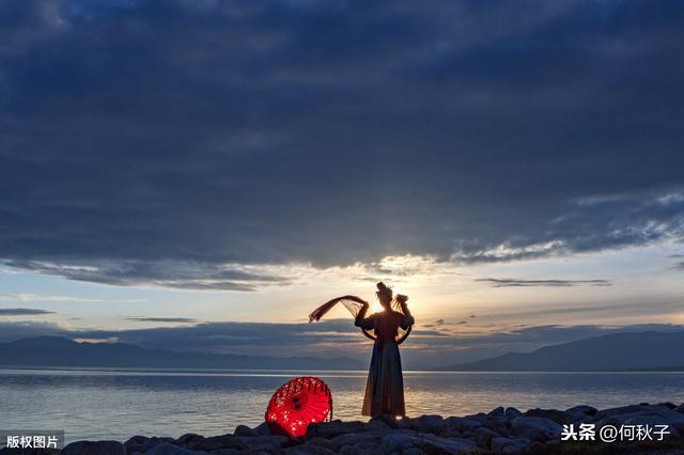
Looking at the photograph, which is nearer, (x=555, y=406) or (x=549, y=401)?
(x=555, y=406)

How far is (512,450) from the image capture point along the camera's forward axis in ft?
42.4

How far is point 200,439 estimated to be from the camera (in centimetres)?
1594

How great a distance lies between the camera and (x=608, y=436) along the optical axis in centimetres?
1413

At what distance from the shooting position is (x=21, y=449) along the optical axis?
11773 millimetres

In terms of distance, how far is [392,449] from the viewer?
1284 centimetres

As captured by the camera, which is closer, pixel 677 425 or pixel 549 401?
pixel 677 425

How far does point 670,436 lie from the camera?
46.1ft

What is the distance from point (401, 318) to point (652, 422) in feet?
18.5

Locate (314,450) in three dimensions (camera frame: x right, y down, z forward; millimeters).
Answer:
(-476, 3892, 13133)

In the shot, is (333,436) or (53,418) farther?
(53,418)

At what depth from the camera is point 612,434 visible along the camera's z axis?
46.6 ft

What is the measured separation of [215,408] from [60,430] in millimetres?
16591

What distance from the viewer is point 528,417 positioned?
16703 millimetres

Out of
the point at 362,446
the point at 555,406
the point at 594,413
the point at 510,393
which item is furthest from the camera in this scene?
the point at 510,393

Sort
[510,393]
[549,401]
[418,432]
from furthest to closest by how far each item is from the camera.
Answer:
1. [510,393]
2. [549,401]
3. [418,432]

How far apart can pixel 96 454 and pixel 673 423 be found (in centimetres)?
1101

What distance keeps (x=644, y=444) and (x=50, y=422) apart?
32.5m

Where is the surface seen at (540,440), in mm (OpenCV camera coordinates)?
(3893, 4187, 14766)

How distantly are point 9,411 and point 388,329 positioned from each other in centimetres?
3591

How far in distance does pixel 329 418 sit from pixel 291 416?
1.14 meters

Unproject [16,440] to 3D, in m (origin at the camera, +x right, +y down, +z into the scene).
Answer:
(-6.02, 3.95, 13.92)

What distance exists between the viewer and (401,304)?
57.1 ft
